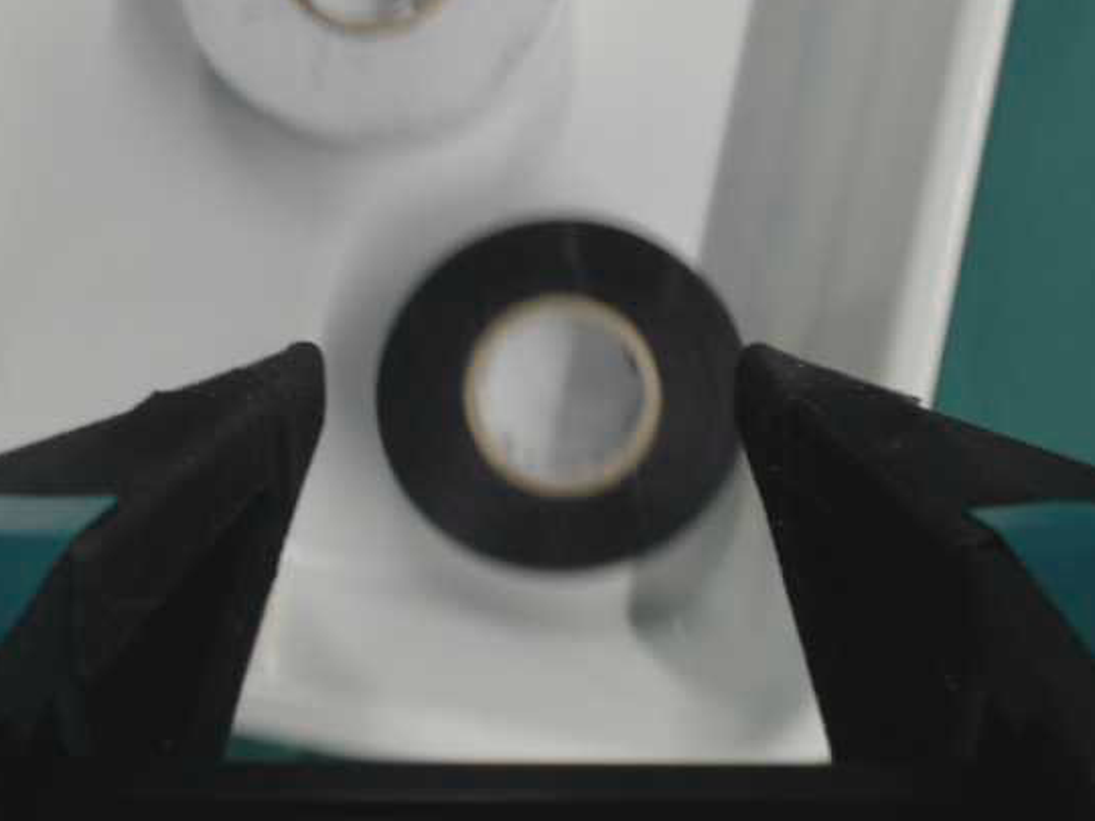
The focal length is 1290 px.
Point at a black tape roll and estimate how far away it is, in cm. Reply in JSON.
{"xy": [591, 262], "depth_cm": 24.6}
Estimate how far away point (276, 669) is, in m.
0.259
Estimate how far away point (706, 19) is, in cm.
26.5
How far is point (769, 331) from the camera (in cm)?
26.1
